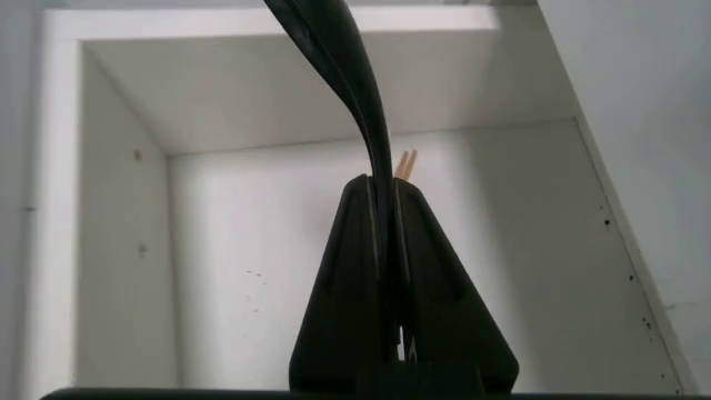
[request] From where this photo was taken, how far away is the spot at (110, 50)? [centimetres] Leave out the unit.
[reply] 18.7
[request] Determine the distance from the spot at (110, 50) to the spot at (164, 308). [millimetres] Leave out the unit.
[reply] 165
